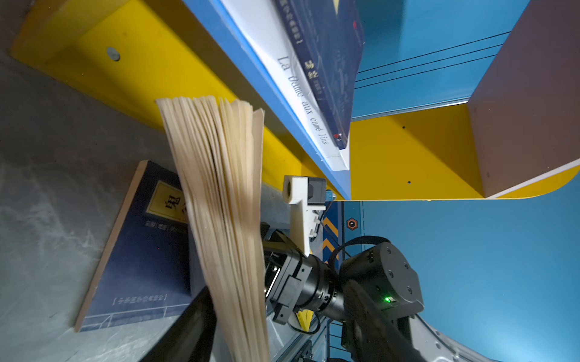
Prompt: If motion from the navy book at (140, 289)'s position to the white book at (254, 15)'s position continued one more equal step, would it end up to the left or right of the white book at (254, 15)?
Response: Right.

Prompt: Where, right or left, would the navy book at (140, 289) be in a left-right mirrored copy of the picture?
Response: Right.

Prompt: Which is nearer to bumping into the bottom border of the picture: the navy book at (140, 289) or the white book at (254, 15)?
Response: The navy book.

